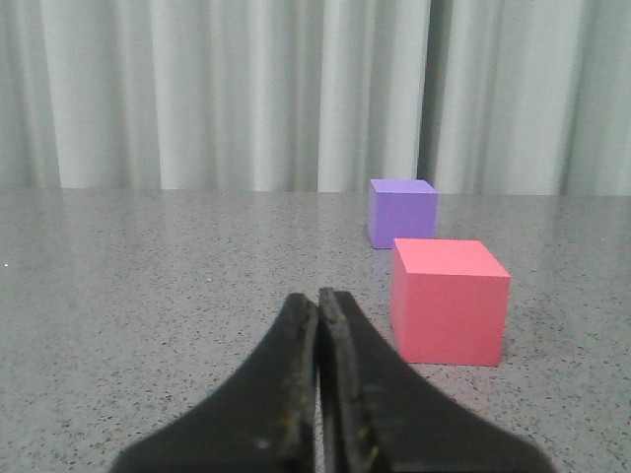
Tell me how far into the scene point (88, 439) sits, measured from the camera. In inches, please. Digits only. 9.2
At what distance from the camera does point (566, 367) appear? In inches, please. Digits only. 11.7
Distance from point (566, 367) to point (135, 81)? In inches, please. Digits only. 24.8
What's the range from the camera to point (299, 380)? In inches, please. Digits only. 3.1
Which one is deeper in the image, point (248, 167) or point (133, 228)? point (248, 167)
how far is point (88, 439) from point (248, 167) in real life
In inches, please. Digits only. 20.4
